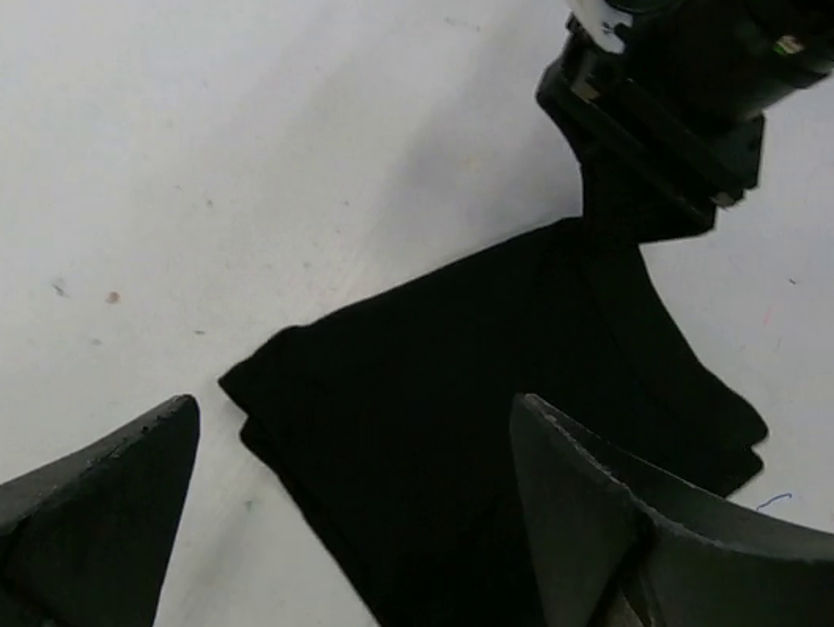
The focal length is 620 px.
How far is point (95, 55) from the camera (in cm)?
33.7
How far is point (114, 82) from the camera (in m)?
0.334
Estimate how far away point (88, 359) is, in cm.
28.8
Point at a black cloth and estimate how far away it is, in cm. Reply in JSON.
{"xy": [375, 405], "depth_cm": 29.8}
